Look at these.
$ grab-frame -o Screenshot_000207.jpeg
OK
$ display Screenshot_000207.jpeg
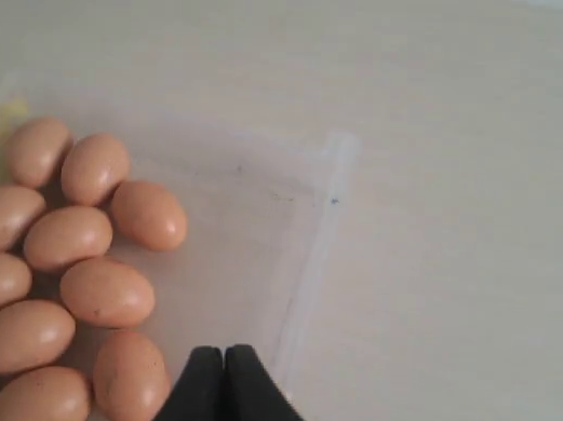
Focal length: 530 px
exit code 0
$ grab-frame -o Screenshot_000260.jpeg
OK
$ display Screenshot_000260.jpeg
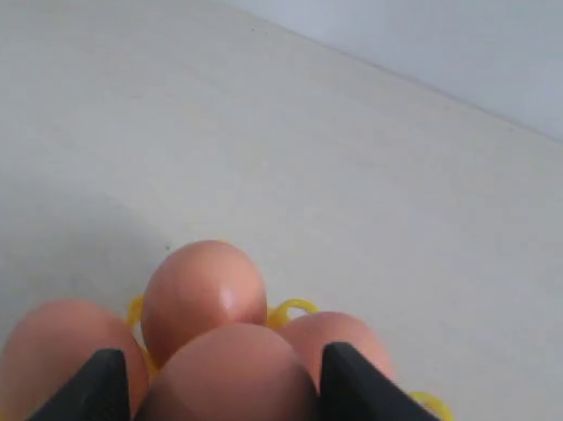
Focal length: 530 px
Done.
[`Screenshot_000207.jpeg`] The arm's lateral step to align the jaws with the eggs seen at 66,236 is 9.2 cm to the left.
